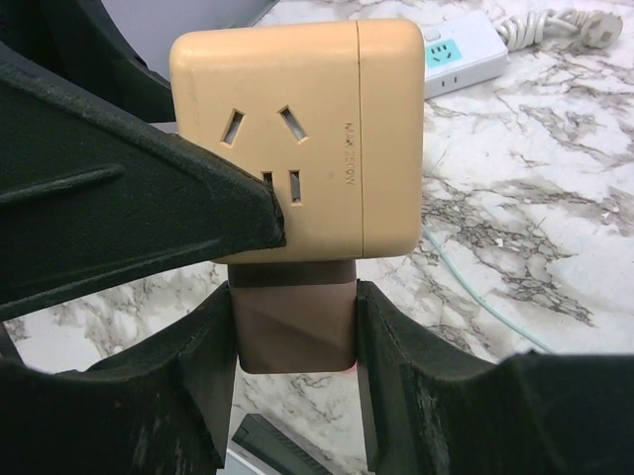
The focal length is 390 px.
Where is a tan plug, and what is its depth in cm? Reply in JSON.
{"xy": [311, 106], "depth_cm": 8.8}
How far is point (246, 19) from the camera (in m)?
0.621
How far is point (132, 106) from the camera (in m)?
0.148
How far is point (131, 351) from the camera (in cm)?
8.4
